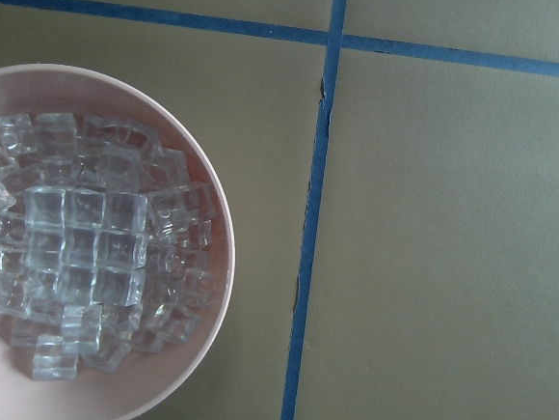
If a grasp were aimed at the exact centre of this view, on which side of the ice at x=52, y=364 would the gripper close, left or right?
=> right
Where would you grab the ice, its right or left side, to pull it in toward the middle of the image?
=> right
